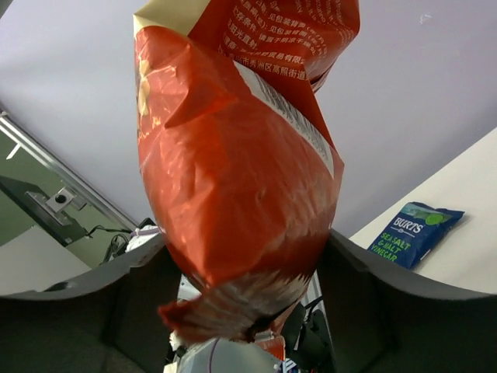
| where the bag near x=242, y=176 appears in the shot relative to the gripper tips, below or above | above |
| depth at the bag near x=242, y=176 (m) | 0.073 |
